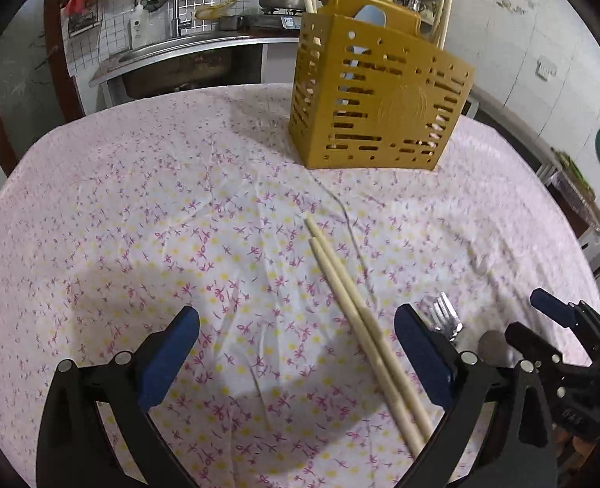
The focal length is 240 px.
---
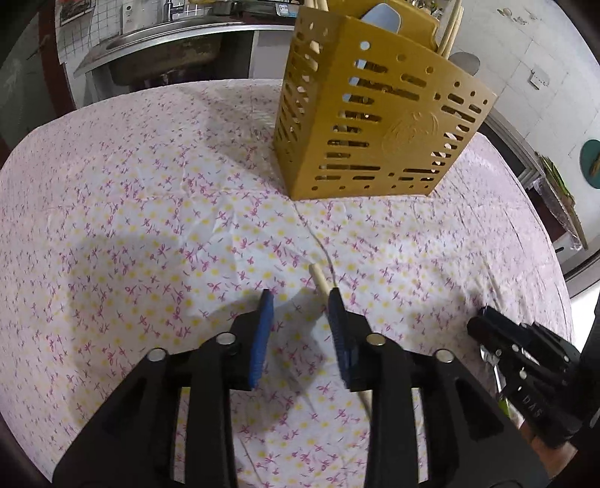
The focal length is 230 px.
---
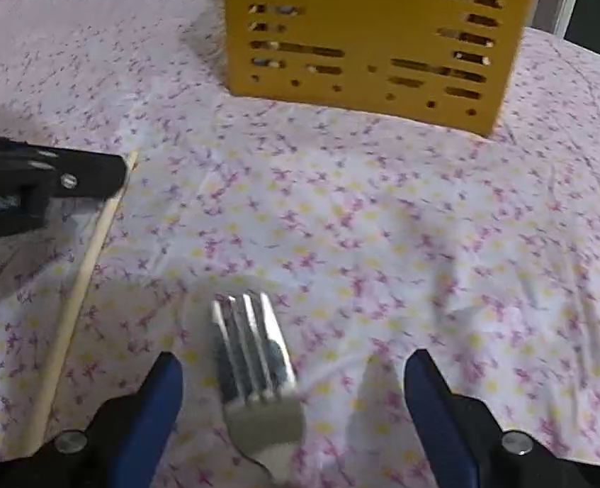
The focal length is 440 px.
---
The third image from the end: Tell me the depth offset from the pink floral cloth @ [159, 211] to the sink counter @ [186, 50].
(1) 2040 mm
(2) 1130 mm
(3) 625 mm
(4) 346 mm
(4) 346 mm
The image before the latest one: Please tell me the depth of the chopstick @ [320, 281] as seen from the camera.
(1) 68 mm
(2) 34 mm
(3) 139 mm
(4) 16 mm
(3) 139 mm
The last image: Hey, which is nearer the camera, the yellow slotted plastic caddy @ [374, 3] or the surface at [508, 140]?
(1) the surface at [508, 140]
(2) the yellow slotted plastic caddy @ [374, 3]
(2) the yellow slotted plastic caddy @ [374, 3]
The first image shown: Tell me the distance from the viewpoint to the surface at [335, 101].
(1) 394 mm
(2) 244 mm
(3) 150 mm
(3) 150 mm
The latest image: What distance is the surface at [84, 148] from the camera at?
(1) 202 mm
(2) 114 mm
(1) 202 mm
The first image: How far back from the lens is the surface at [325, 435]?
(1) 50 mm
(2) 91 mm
(2) 91 mm
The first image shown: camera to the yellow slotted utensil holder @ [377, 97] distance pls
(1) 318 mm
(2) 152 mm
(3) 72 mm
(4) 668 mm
(2) 152 mm
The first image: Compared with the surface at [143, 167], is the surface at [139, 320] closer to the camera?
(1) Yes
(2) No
(1) Yes
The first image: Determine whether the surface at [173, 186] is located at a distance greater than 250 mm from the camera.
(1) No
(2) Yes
(1) No
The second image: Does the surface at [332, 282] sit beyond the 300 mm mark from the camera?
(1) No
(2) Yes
(1) No
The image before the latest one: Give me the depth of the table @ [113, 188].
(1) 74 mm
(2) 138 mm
(2) 138 mm
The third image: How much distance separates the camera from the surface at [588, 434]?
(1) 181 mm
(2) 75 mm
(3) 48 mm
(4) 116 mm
(4) 116 mm
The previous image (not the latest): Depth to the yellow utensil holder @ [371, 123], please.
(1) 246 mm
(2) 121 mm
(2) 121 mm
